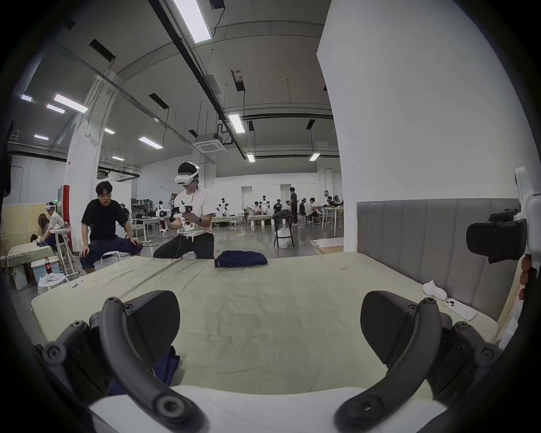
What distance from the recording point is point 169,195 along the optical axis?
8.530 metres

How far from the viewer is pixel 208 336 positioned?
0.361 meters

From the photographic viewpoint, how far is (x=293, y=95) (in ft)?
16.520

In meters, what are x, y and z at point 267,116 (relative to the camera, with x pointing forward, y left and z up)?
(4.376, 0.107, 3.135)

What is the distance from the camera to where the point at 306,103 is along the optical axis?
5392 millimetres

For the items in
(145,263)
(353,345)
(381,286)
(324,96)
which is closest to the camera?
(353,345)

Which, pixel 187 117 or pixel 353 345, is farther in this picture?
pixel 187 117

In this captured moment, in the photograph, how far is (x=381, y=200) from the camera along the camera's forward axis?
94.5cm

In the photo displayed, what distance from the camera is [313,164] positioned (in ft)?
28.120

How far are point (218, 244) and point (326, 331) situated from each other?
152.14 inches

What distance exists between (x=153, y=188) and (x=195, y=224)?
32.876ft

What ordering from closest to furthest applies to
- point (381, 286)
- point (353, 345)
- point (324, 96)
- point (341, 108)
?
point (353, 345), point (381, 286), point (341, 108), point (324, 96)

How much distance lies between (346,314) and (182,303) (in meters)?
0.613

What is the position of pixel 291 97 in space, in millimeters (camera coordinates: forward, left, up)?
(5117, -824, 4686)

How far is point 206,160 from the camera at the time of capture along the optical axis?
8.372m

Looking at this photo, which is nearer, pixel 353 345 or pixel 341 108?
pixel 353 345

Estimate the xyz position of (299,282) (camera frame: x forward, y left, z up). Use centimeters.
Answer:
(72.5, -13.7, -31.4)

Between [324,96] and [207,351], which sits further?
[324,96]

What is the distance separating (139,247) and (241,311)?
1757 millimetres

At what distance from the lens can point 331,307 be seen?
19.45 inches

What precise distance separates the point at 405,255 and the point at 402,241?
0.073 m

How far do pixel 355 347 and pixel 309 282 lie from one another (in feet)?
1.415

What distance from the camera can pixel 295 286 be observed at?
680 millimetres
